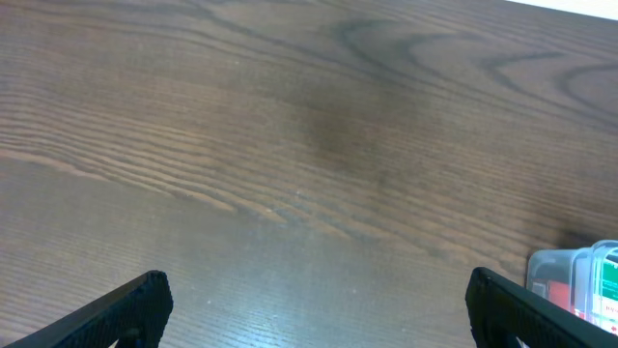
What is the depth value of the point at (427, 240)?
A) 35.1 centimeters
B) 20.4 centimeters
A) 35.1 centimeters

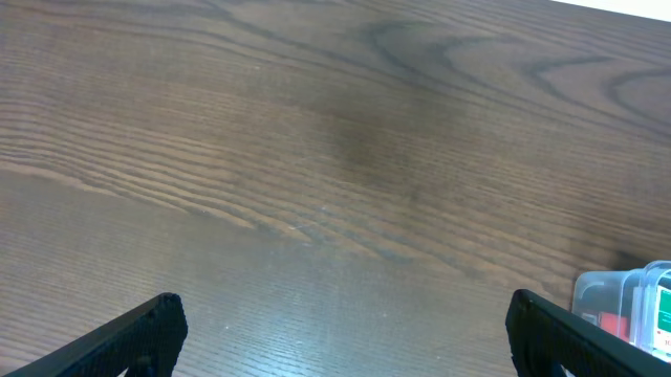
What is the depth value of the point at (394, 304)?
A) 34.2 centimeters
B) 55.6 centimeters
A) 34.2 centimeters

